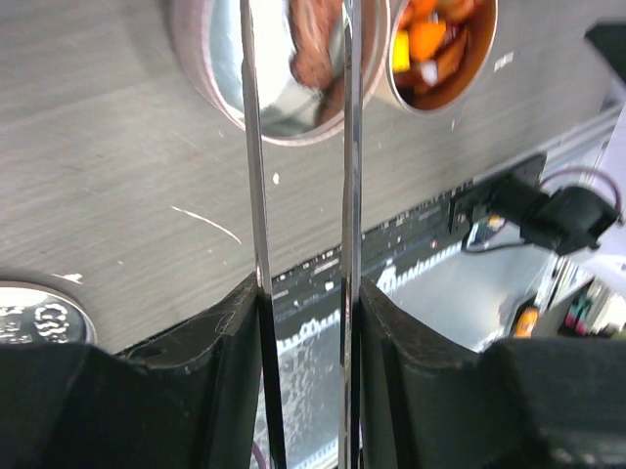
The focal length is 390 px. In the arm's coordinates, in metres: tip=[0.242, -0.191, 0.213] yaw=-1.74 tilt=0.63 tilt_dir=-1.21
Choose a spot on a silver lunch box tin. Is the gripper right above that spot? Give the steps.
Silver lunch box tin: at (210, 73)
Spot straight below the gripper: (169, 135)
Gap right in the picture ≈ 0.017 m
Gap up in the picture ≈ 0.053 m
Picture right, in the arm's axes = (cos(yaw), sin(yaw)) = (cos(-1.74), sin(-1.74)) = (-0.168, -0.986)
Picture up, in the arm's axes = (-sin(yaw), cos(yaw)) = (0.986, -0.168)
Move = gap right × picture right + gap up × picture up = 0.017 × (-0.168, -0.986) + 0.053 × (0.986, -0.168) = (0.049, -0.026) m
Goal = tip + move = (0.242, -0.191) + (0.049, -0.026) = (0.291, -0.217) m
Length of the move = √(0.049² + (-0.026)²) = 0.055 m
Lined up (within 0.02 m)? 0.055 ≥ 0.02, so no
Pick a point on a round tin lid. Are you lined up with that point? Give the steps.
Round tin lid: at (39, 317)
Spot straight below the gripper: (169, 135)
Gap right in the picture ≈ -0.127 m
Gap up in the picture ≈ -0.127 m
Picture right, in the arm's axes = (cos(yaw), sin(yaw)) = (cos(-1.74), sin(-1.74)) = (-0.168, -0.986)
Picture up, in the arm's axes = (-sin(yaw), cos(yaw)) = (0.986, -0.168)
Move = gap right × picture right + gap up × picture up = -0.127 × (-0.168, -0.986) + (-0.127) × (0.986, -0.168) = (-0.104, 0.147) m
Goal = tip + move = (0.242, -0.191) + (-0.104, 0.147) = (0.138, -0.044) m
Length of the move = √((-0.104)² + 0.147²) = 0.180 m
Lined up (within 0.02 m)? 0.180 ≥ 0.02, so no
